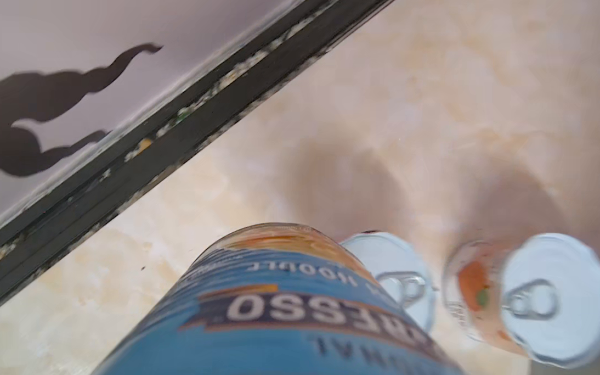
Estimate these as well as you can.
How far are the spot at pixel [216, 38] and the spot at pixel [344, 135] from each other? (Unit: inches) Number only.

5.2

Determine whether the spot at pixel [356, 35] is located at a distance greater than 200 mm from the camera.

Yes

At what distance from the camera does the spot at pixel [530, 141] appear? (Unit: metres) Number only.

0.320

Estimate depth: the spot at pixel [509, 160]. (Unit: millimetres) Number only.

314

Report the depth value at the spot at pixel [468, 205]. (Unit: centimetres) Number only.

30.0

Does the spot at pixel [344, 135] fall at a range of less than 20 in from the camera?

Yes

